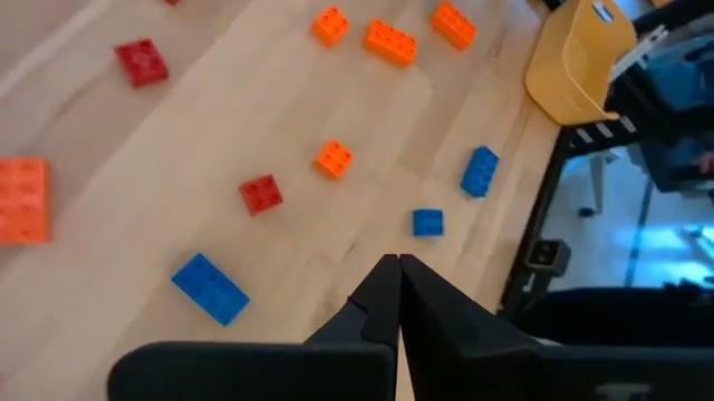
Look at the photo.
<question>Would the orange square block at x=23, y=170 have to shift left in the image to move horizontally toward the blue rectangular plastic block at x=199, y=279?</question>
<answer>no</answer>
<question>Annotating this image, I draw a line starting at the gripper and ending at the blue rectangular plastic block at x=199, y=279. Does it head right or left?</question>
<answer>left</answer>
